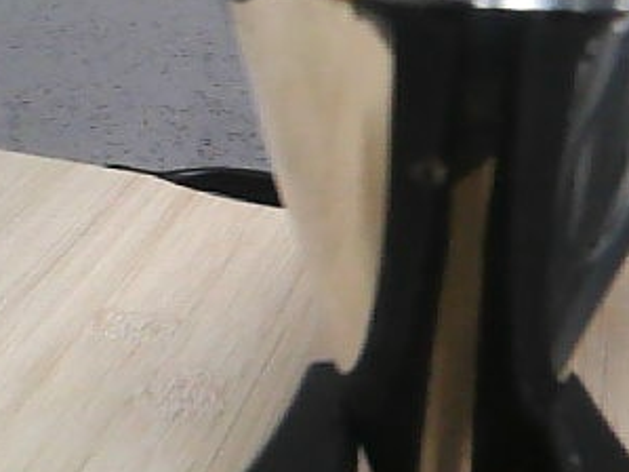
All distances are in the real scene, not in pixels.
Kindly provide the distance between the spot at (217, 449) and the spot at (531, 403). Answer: Roughly 138 mm.
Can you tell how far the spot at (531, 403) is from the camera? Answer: Roughly 91 mm.
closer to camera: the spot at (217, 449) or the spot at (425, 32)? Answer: The spot at (425, 32).
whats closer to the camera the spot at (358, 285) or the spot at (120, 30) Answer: The spot at (358, 285).
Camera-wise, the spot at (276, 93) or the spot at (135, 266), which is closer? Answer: The spot at (276, 93).
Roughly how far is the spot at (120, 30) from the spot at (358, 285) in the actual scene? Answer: Roughly 412 mm.
